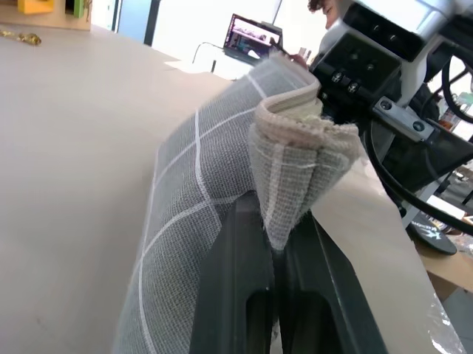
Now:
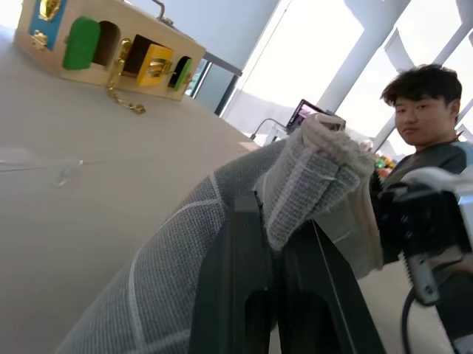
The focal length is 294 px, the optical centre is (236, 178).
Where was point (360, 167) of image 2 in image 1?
on the gripper
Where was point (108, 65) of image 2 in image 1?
out of view
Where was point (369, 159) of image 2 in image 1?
on the gripper
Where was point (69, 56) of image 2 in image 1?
out of view
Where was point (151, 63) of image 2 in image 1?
out of view
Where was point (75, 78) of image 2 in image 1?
out of view
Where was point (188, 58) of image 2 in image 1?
out of view
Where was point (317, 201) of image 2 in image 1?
on the gripper
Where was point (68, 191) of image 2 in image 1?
out of view
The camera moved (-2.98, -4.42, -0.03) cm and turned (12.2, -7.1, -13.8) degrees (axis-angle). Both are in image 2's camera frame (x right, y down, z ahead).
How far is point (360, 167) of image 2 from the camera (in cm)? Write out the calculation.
Same point in image 1: it moves with the camera, so can't triangulate
Depth by eye ~ 6.3 cm
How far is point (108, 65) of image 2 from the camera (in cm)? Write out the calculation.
Same point in image 1: out of view, so can't triangulate
Depth by eye ~ 47.5 cm
